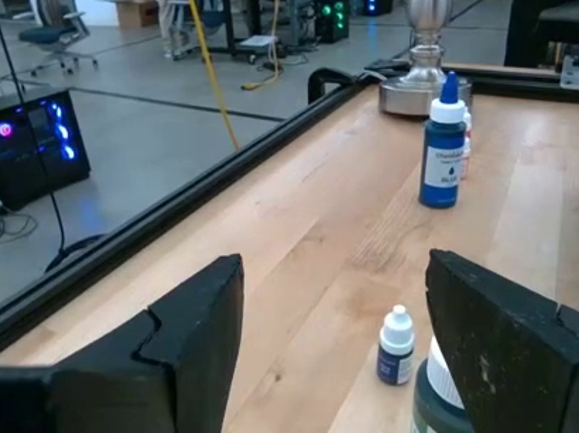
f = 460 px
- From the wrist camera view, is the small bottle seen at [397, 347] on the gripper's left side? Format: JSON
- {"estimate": false}
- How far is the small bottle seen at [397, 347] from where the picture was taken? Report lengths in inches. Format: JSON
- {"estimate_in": 9.3}
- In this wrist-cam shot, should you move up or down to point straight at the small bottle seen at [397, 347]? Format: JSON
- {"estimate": "down"}
